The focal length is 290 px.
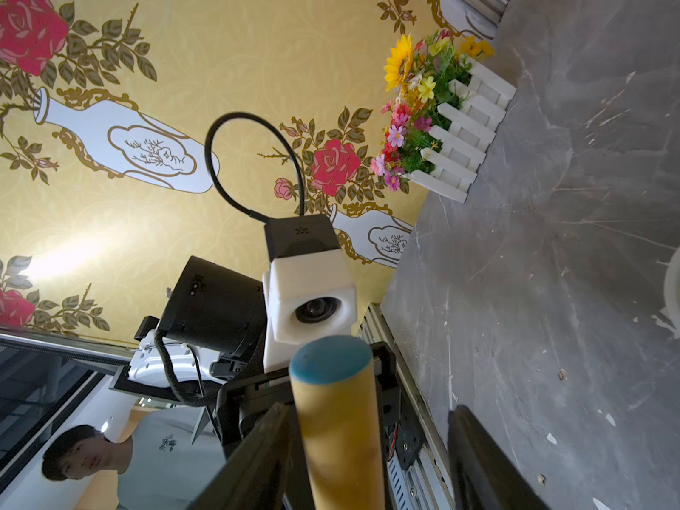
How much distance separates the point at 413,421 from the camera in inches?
17.56

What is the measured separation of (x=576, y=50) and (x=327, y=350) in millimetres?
519

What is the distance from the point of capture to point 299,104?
2.097 feet

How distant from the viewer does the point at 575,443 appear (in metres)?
0.241

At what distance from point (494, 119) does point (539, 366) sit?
386 mm

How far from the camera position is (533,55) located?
0.451 metres

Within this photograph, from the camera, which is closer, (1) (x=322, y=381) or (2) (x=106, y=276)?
(1) (x=322, y=381)

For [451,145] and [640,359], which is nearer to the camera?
[640,359]

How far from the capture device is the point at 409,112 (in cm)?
45.5

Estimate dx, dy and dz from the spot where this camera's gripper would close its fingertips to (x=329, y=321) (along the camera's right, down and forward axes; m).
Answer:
(-0.013, -0.022, 0.040)

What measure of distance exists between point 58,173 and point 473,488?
0.865 metres

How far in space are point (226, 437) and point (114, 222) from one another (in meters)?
0.705

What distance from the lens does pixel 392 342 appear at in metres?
0.606

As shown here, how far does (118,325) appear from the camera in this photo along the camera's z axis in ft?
2.523

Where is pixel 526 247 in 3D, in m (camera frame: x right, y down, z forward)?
(0.243, -0.009, 0.354)

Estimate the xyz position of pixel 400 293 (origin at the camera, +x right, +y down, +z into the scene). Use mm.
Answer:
(141, 80, 637)

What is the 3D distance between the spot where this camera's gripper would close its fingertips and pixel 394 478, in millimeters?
471

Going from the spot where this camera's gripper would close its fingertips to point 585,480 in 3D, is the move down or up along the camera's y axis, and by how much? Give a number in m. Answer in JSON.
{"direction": "down", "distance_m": 0.129}

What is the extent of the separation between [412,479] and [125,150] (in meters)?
0.789

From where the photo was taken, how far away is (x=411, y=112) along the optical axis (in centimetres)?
45.5

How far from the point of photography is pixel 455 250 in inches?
19.41

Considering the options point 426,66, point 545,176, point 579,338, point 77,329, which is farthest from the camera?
point 77,329

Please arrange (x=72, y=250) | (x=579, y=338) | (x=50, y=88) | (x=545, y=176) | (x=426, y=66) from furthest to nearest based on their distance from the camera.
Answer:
(x=72, y=250) > (x=50, y=88) > (x=426, y=66) > (x=545, y=176) > (x=579, y=338)

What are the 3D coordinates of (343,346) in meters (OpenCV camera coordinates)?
(0.002, 0.028, 0.094)

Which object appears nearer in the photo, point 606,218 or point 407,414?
point 606,218

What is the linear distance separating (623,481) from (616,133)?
1.015 feet

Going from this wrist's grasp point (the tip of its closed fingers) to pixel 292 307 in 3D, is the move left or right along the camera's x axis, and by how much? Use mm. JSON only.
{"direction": "left", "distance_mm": 27}
